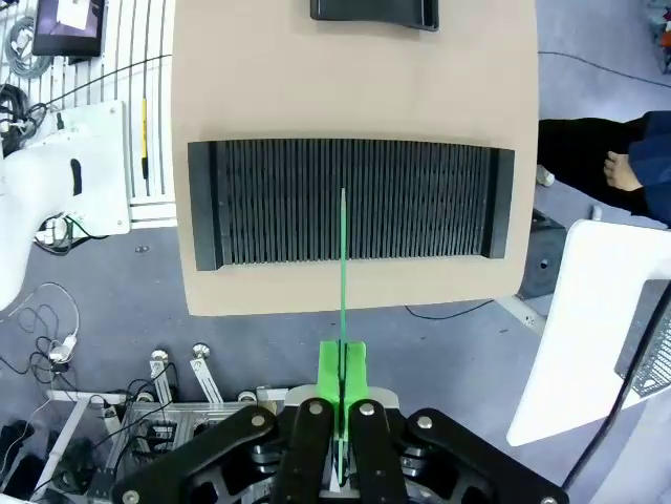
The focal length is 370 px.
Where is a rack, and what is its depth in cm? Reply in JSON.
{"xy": [263, 201], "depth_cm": 51.8}
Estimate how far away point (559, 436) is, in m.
2.196
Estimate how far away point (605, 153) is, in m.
0.816
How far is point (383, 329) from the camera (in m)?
1.682
